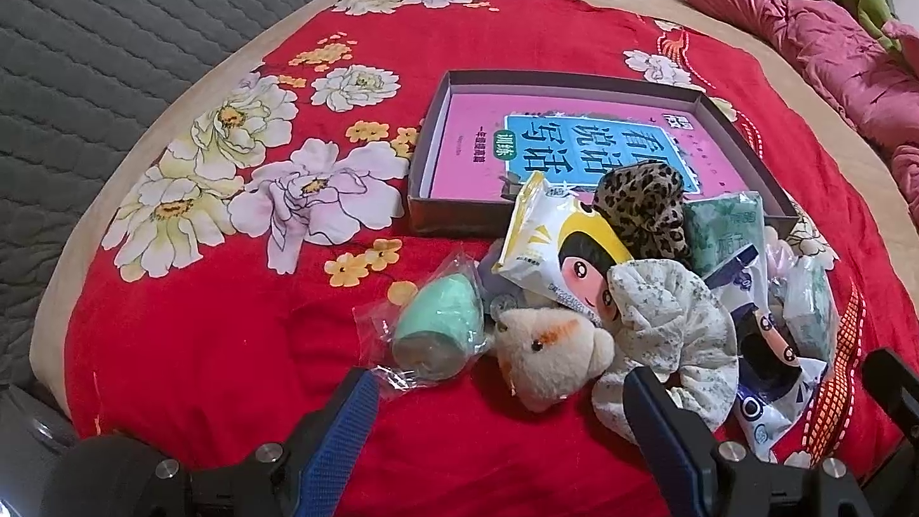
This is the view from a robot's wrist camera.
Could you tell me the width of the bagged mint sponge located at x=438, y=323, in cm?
6.0 cm
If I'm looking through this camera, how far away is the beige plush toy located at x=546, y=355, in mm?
177 mm
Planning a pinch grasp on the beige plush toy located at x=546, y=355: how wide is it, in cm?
5.0 cm
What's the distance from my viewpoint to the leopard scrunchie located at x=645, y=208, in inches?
8.4 in
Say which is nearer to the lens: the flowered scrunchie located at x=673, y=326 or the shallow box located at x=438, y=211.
the flowered scrunchie
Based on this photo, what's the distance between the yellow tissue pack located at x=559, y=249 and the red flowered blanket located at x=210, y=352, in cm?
21.8 cm
